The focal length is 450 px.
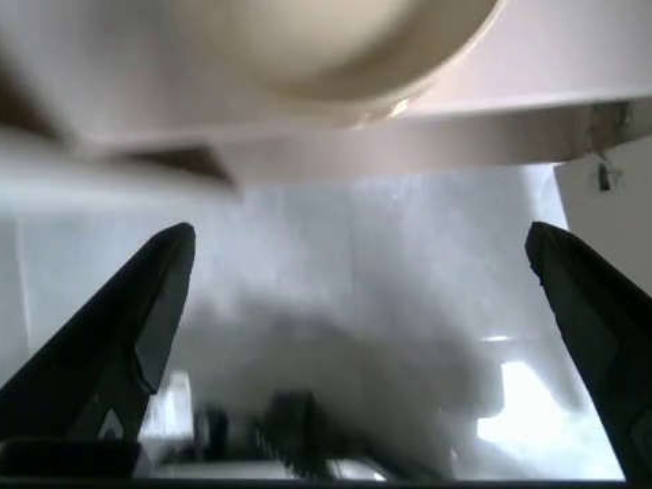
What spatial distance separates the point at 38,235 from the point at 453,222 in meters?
0.660

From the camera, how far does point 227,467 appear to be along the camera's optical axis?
19.08 inches

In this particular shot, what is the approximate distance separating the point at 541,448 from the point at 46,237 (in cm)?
84.0

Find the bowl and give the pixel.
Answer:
(347, 40)

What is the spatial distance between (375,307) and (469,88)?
1.505ft

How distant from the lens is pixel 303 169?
647 millimetres

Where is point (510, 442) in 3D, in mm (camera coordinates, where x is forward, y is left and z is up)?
(656, -274, -295)

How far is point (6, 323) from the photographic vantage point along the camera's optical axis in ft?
2.264

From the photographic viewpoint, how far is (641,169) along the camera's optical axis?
365mm

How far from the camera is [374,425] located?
0.682 meters

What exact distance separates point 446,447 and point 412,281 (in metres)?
0.256

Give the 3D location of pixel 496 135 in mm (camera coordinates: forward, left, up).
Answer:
(557, -215, 138)

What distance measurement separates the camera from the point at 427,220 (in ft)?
2.144

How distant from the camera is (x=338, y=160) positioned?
25.08 inches

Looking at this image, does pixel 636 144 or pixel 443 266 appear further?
pixel 443 266

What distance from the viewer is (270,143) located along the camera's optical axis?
645 mm

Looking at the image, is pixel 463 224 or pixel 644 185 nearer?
pixel 644 185
